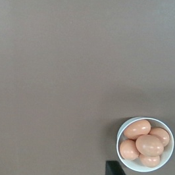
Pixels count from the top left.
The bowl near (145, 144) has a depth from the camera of 53.3 cm.
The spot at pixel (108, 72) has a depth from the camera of 56.8 cm.
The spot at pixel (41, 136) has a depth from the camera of 57.8 cm.
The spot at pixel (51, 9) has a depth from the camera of 52.6 cm.
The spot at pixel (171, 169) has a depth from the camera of 62.9 cm.
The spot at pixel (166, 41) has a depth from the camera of 57.1 cm.
